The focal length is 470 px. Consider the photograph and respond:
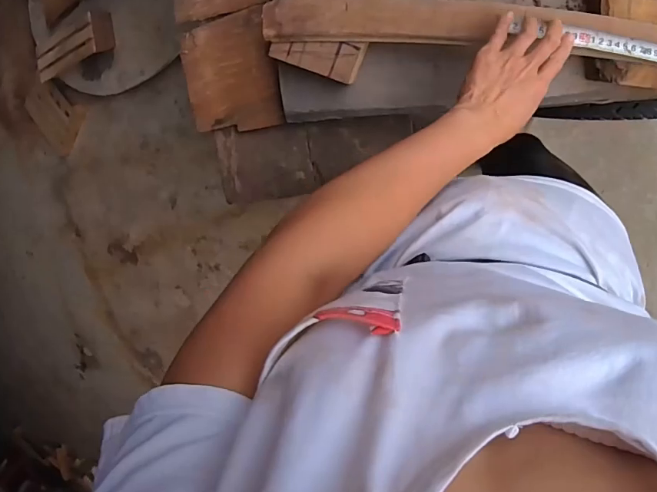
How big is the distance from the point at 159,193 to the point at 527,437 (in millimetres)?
1504

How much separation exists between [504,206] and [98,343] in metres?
1.999

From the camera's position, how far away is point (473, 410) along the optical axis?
6.64 inches

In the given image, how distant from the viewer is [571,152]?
1067 mm

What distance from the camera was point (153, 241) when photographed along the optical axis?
5.348ft

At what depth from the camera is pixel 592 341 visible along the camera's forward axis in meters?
0.168

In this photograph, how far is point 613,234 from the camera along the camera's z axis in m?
0.361

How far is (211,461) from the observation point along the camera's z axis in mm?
170

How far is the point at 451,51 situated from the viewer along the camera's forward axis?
0.546 metres

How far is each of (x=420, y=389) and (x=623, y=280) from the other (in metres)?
0.252

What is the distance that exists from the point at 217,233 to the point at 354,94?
1129 millimetres

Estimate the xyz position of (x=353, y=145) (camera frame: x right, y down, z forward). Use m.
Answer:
(0.032, -0.135, 0.632)

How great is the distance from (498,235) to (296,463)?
0.799 feet

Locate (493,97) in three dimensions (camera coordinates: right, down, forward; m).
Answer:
(0.145, -0.135, 0.393)

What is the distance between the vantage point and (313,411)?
17.6cm

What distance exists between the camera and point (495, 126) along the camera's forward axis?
393mm

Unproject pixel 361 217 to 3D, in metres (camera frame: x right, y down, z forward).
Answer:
(0.022, -0.019, 0.316)
